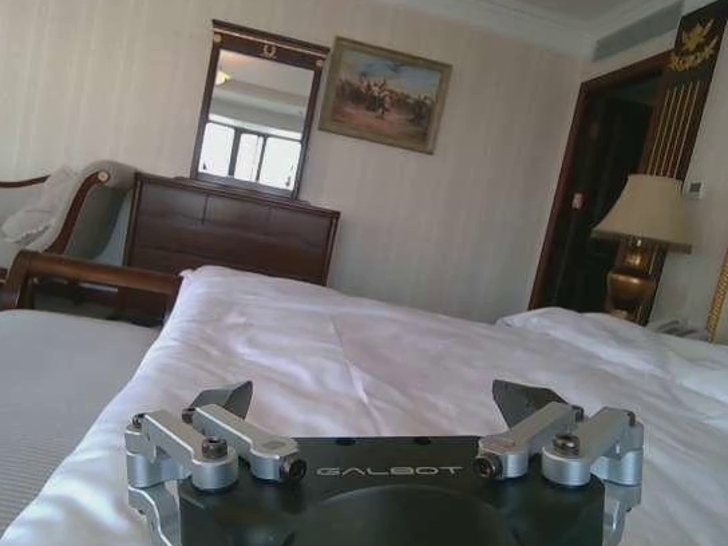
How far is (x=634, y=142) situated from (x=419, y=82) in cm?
151.4

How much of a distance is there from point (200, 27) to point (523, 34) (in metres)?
2.164

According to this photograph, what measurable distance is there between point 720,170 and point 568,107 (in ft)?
4.929

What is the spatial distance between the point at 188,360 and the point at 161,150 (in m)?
2.910

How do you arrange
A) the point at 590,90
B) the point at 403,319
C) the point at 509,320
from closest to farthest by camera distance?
1. the point at 403,319
2. the point at 509,320
3. the point at 590,90

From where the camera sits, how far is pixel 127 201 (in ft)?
10.211

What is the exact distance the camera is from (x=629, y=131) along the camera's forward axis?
3.614 metres

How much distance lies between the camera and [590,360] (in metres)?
1.320

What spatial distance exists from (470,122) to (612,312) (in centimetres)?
167.3

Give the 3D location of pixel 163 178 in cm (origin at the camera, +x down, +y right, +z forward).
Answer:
(-52.1, -110.4, 286.8)

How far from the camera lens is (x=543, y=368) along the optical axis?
1.079 m

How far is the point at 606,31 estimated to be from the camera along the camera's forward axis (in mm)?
3546

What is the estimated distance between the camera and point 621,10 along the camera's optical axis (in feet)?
11.047

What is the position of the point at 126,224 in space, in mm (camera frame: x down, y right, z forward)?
(-300, -1460, 3185)

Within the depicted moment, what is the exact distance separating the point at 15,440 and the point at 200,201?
7.579ft

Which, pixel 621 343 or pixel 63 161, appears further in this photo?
pixel 63 161

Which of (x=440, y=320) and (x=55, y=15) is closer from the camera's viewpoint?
(x=440, y=320)

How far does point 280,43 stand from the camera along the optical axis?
326.4 centimetres

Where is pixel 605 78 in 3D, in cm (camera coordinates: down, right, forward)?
(-126.7, 156.8, 346.2)

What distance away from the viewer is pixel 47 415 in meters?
0.832

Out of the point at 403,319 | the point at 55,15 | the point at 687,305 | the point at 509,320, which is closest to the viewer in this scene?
the point at 403,319

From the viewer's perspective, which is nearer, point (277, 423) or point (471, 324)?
point (277, 423)

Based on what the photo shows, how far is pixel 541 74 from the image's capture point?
3.709m
